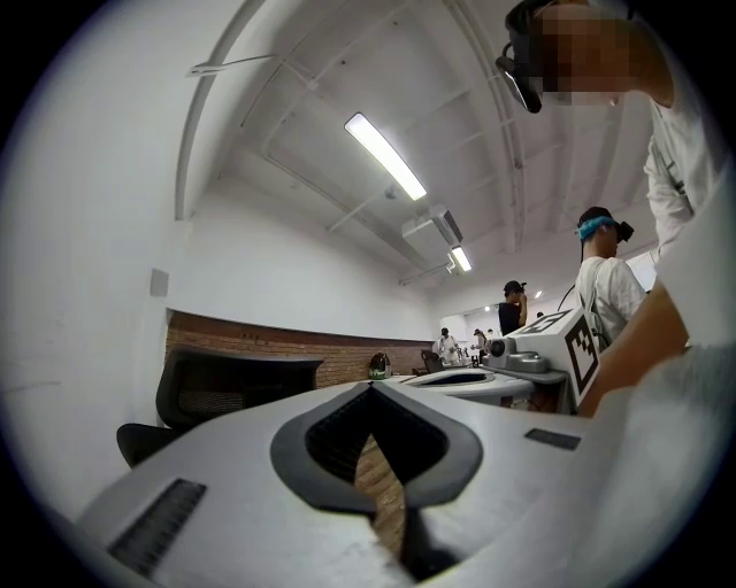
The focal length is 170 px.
Report the depth value at the surface at (368, 237). 11.3 feet
How far away from the viewer does the surface at (284, 304) sit? 6.7 feet
Depth estimate for the surface at (464, 195), please. 9.3 feet
